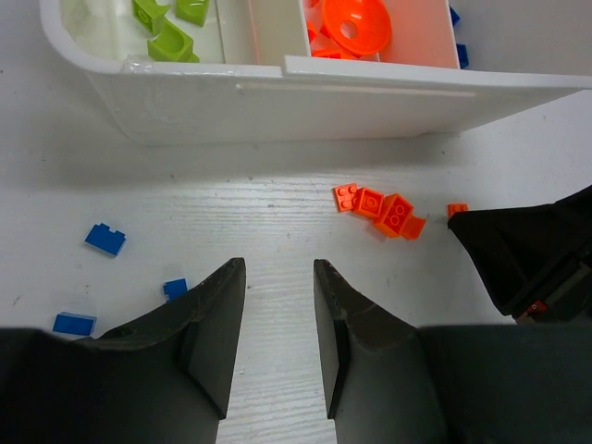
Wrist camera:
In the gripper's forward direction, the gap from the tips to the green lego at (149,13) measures 0.122 m.
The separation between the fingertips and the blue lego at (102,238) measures 0.094 m.
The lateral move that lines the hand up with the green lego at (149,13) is 0.071 m to the left.
